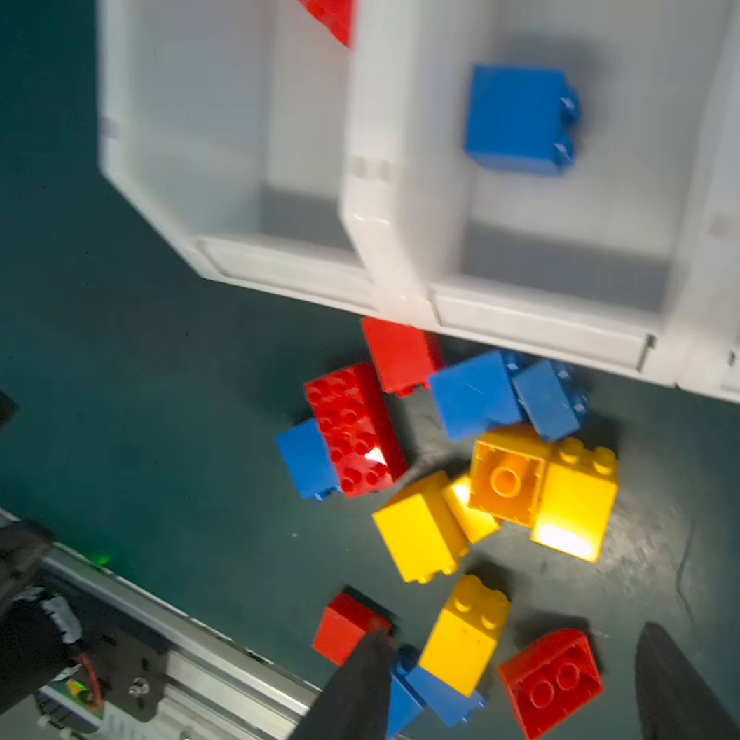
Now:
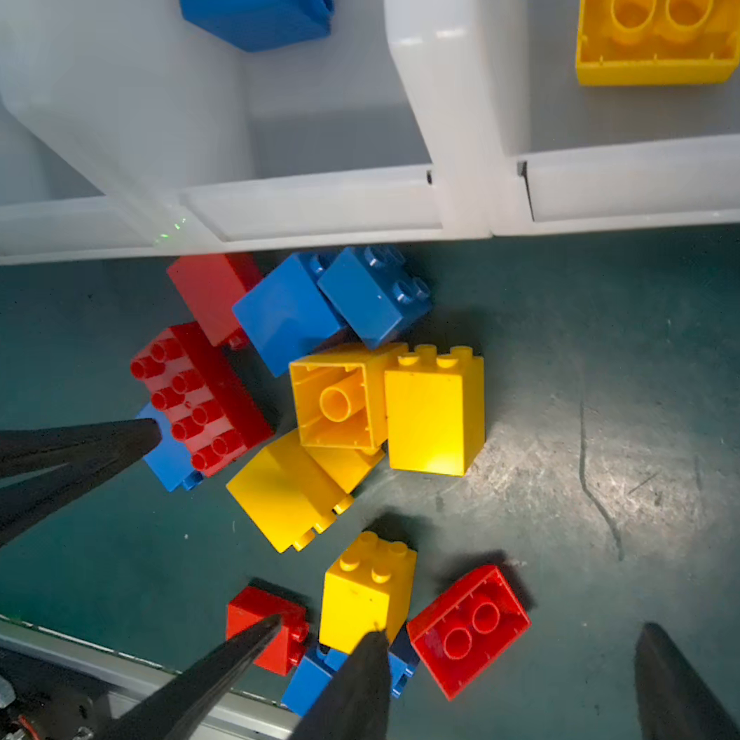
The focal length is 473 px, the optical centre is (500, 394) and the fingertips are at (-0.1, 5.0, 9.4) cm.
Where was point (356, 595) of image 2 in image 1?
[466, 634]
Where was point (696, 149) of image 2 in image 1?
out of view
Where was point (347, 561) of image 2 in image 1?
[460, 602]
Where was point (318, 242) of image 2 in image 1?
[522, 348]
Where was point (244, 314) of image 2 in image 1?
[436, 386]
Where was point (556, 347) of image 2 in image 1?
[683, 469]
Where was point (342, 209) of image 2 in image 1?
[557, 335]
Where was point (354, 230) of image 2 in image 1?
[558, 350]
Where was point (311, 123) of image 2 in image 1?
[520, 238]
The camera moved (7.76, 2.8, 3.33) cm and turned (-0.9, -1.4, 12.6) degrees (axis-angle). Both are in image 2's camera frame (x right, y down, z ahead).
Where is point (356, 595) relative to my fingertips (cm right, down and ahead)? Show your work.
Match in image 1: (466, 634)
Lens distortion: small
With the camera's turn undone = (466, 634) rotated by (0.9, 1.4, -12.6) degrees = (530, 625)
Parallax in x = 530 - 356 = 174 px
Pixels from centre = 530 - 500 = 30 px
Depth = (focal length * move right - pixels from centre * move ahead) / parallax = (473 * 7.76 - 30 * 3.33) / 174 = (3670.48 - 99.9) / 174 = 3570.58 / 174 = 20.5 cm
Right of the camera ~ -6.2 cm
Down from the camera ~ 8.2 cm
Offset = (right, down, depth) - fingertips = (-6.2, 8.2, 20.5) - (-0.1, 5.0, 9.4) = (-6.1, 3.2, 11.1) cm
Between the fingers? no
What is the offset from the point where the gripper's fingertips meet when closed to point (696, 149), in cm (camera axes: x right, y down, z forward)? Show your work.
Match in image 1: out of view, so can't triangulate
Depth by eye ~ 12.9 cm
Right of the camera ~ 5.4 cm
Down from the camera ~ -6.3 cm
Offset = (right, down, depth) - fingertips = (5.4, -6.3, 12.9) - (-0.1, 5.0, 9.4) = (5.5, -11.3, 3.5) cm
Between the fingers? no
